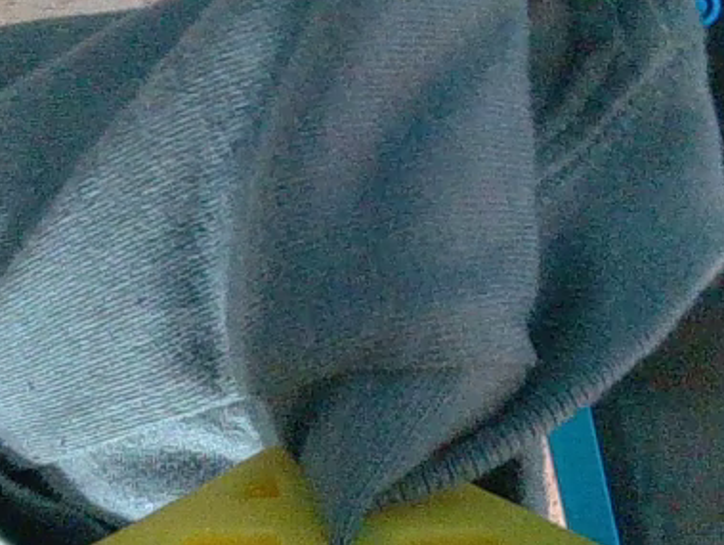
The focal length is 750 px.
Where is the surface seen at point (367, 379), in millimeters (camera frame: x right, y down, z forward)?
(1, 11, 82)

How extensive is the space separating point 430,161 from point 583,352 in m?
0.029

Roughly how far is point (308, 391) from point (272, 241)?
0.057ft

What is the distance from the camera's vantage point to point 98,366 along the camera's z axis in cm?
10.2

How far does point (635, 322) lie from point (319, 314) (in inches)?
1.42

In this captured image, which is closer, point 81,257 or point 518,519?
point 518,519

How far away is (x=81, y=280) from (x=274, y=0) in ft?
0.146

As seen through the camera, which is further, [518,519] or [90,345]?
[90,345]

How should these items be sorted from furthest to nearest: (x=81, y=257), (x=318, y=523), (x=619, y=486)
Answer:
(x=619, y=486)
(x=81, y=257)
(x=318, y=523)

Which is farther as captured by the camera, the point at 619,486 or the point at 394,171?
the point at 619,486

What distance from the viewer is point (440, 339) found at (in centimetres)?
7.8

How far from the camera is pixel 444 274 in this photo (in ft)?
0.257

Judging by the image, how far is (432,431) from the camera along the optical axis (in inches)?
3.04

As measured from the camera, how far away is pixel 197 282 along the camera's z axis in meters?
0.094

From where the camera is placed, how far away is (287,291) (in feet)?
0.272

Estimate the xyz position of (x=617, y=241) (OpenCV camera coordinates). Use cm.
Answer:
(3.1, -0.4, 9.1)

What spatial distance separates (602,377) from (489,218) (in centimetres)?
2.3

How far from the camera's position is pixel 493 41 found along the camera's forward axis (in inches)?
3.16

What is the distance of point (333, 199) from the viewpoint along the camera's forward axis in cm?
8.1

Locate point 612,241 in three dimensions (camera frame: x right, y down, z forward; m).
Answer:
(0.030, -0.004, 0.091)

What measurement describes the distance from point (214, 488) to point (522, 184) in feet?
0.153

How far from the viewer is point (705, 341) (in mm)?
357

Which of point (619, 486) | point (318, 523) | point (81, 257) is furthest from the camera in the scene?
point (619, 486)
